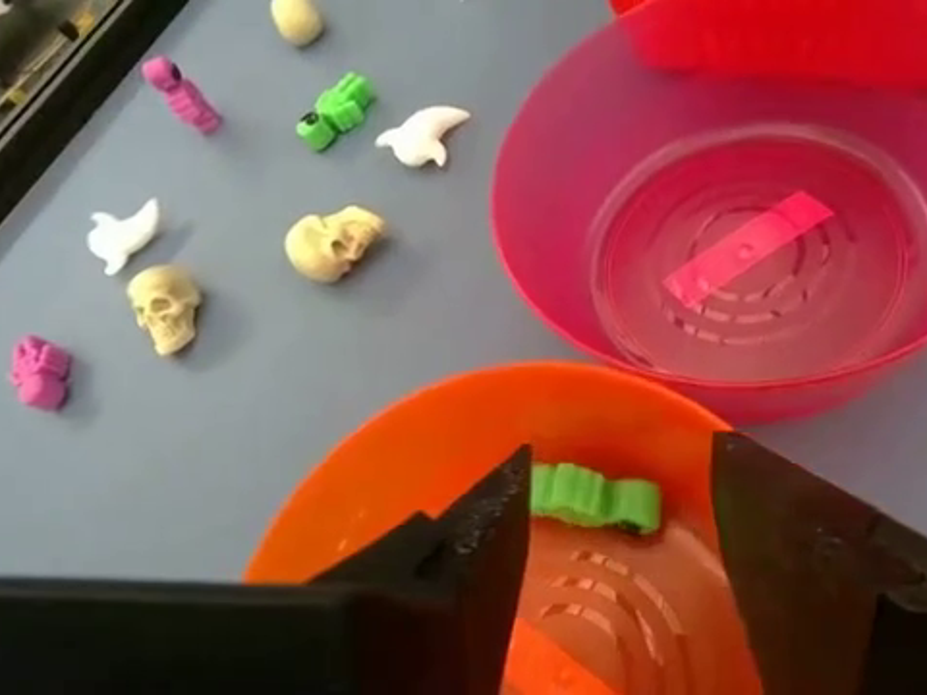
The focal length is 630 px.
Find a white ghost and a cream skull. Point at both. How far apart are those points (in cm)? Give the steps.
White ghost: pixel (122, 234), depth ≈ 26.1 cm
Cream skull: pixel (165, 305), depth ≈ 22.5 cm
Offset in the image plane ≈ 5.2 cm
Depth offset = 26.1 − 22.5 = 3.6 cm
Total distance = √(offset in the image plane² + depth offset²) = √(5.2² + 3.6²) = 6.3 cm
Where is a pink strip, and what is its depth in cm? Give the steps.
Position in the image: (748, 246)
Edge pixels: (674, 294), (818, 201)
Size in the image = √((818 − 674)² + (294 − 201)²) = 171 px
Real size ≈ 4.9 cm
Depth = focal length × real size / size in the image = 630 × 4.9 / 171 = 18.1 cm
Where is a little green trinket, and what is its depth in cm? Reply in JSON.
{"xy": [597, 497], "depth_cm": 14.4}
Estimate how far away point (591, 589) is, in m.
0.15
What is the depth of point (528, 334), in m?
0.19
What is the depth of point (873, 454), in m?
0.15
